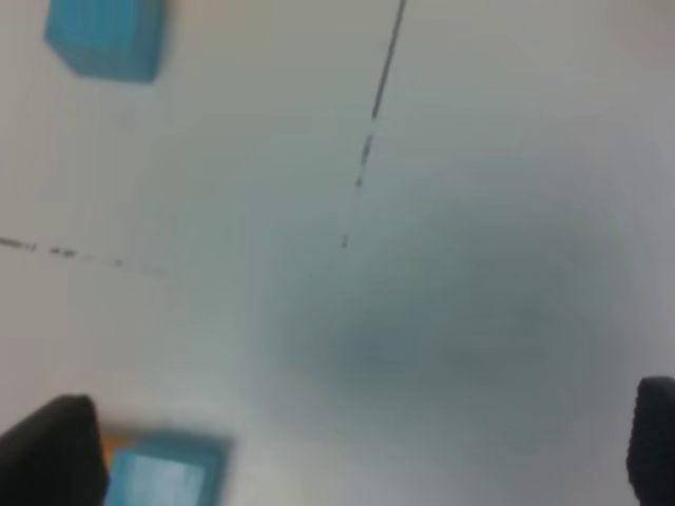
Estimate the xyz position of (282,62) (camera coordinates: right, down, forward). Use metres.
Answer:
(-0.030, -0.100, 0.336)

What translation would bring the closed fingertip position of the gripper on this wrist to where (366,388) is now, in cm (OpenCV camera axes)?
(1.1, 3.6, 19.6)

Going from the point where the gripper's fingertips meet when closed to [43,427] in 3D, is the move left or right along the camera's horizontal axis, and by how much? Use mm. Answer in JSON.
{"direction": "left", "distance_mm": 49}

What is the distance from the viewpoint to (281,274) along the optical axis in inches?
12.75

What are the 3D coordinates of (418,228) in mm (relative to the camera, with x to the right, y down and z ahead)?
(40, -13, 324)

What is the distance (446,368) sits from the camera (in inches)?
12.43

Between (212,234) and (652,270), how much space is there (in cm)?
21.8

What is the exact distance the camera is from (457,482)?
309 millimetres

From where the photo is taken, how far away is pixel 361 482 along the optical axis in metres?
0.310

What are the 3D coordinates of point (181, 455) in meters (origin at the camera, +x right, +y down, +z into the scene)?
(-0.073, 0.093, 0.298)

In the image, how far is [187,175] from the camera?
33.0 cm

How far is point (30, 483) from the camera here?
3.75 inches

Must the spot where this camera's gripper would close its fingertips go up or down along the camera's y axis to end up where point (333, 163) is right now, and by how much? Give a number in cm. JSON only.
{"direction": "up", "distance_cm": 7.6}

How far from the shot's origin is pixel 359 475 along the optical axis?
31.1cm

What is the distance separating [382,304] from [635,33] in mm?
189

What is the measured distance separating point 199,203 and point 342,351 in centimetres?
10.4

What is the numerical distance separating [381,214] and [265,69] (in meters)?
0.098

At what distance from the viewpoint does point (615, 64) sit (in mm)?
329

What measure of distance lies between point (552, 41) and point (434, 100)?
0.220 ft

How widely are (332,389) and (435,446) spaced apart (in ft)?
0.184

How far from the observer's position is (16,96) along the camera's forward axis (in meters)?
0.335

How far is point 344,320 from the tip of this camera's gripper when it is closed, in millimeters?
200
